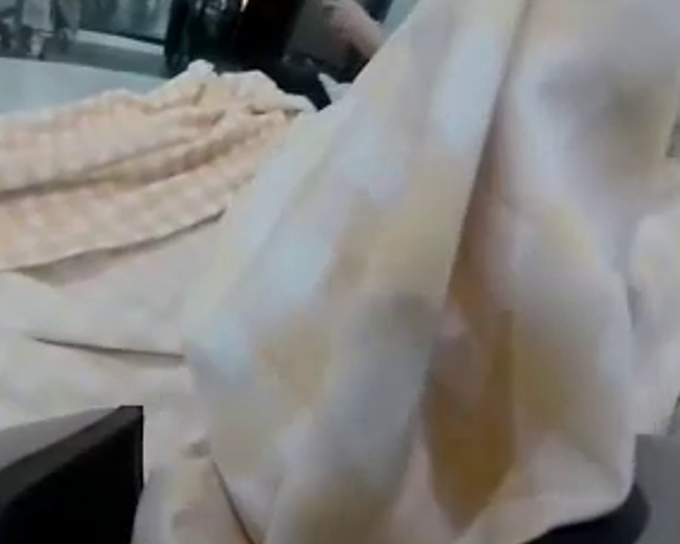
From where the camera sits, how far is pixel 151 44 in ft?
7.817

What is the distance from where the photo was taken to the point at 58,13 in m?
1.680

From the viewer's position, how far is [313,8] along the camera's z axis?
2.509 metres

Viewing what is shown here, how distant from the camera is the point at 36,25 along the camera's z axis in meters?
1.548

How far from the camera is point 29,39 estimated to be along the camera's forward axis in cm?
151.5

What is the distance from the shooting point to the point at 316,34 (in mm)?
2685

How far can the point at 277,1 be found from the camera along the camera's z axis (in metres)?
2.404
